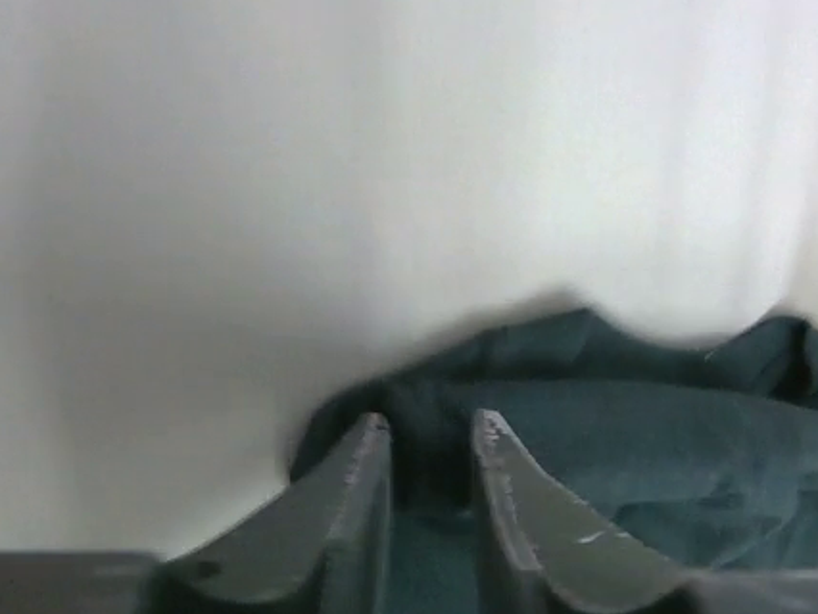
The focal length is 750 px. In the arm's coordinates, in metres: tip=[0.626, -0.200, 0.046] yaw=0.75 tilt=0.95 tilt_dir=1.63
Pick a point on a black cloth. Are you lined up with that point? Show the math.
Black cloth: at (726, 455)
Spot straight below the gripper: (427, 429)
Offset right in the image ~ 0.100 m
Offset up in the image ~ -0.026 m
Image right, in the arm's axes = (cos(yaw), sin(yaw)) = (cos(0.75), sin(0.75)) = (0.732, 0.682)
Image up, in the arm's axes = (-sin(yaw), cos(yaw)) = (-0.682, 0.732)
Move = offset right * image right + offset up * image up = 0.100 * (0.732, 0.682) + (-0.026) * (-0.682, 0.732) = (0.091, 0.049) m
Goal = tip + move = (0.626, -0.200) + (0.091, 0.049) = (0.717, -0.151) m
Length of the move = sqrt(0.091**2 + 0.049**2) = 0.103 m
Lined up (within 0.02 m)? 0.103 >= 0.02, so no
